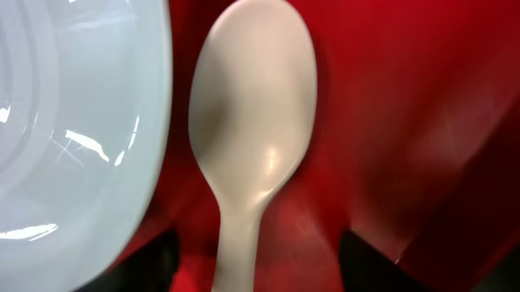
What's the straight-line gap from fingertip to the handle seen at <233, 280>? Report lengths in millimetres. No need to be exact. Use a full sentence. Measured from the fingertips, the handle seen at <233, 280> is 15 millimeters away.
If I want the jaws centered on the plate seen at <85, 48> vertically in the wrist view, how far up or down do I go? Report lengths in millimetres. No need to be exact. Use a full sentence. The end-effector-frame vertical offset from the gripper line to the plate seen at <85, 48> comes out to 66 millimeters up.
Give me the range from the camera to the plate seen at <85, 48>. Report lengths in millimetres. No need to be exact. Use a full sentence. Looking through the camera, the plate seen at <85, 48> is about 70 millimeters away.
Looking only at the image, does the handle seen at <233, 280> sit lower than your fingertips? Yes.
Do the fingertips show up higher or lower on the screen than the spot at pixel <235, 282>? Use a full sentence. The fingertips are higher in the photo.
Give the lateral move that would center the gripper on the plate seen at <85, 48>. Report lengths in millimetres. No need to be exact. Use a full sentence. The side offset from the fingertips to the plate seen at <85, 48> works out to 46 millimeters to the left.
